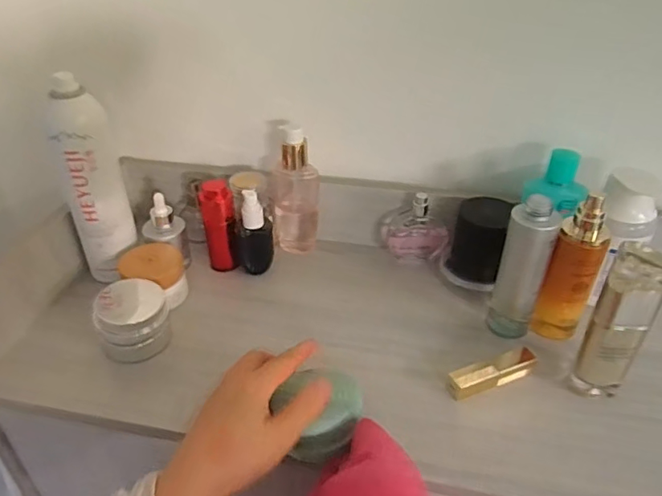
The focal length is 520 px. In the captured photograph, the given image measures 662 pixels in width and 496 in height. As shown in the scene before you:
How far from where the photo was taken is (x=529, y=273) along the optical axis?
19.01 inches

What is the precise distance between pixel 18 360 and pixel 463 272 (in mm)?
468

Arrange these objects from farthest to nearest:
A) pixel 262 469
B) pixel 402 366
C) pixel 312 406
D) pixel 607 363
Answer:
1. pixel 402 366
2. pixel 607 363
3. pixel 312 406
4. pixel 262 469

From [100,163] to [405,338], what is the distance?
351 mm

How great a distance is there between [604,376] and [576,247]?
113 mm

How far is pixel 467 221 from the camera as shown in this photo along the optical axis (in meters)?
0.55

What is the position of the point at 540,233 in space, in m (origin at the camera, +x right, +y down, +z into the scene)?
(0.185, -0.012, 0.462)

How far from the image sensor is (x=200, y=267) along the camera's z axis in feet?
2.01

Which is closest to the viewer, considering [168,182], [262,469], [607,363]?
[262,469]

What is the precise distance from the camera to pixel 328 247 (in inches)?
25.32

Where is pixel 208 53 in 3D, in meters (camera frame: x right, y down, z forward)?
(-0.163, -0.260, 0.697)

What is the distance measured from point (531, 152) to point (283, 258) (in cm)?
30.4

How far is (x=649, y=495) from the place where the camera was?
1.306ft

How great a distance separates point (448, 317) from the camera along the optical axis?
54.7 cm

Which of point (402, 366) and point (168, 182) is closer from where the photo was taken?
point (402, 366)

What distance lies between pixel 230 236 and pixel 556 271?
13.39 inches

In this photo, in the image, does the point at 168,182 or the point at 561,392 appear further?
the point at 168,182

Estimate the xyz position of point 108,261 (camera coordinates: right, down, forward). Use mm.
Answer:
(-243, 14, 570)

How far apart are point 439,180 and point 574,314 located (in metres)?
0.22

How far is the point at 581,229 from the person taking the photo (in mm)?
464

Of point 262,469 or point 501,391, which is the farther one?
point 501,391

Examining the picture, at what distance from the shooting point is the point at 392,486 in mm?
336

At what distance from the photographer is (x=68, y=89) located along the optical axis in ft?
1.59
